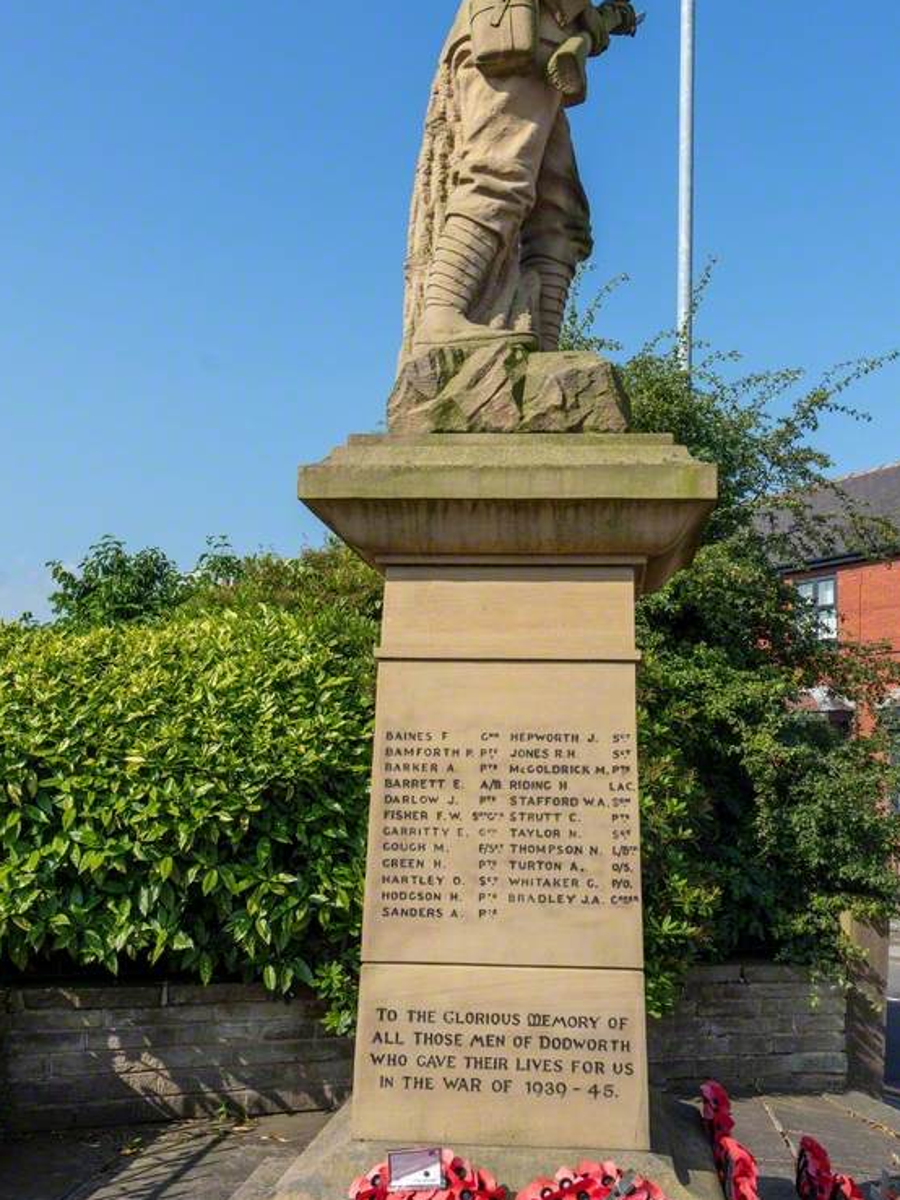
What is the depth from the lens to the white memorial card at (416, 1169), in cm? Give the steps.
Edge pixels: (387, 1169), (443, 1169)
Physical size across the view ≈ 15.2 cm
Apparent size = 443 - 387 = 56 px
Focal length ≈ 1270 px
Depth = focal length · physical size / apparent size = 1270 · 15.2 / 56 = 344.7 cm
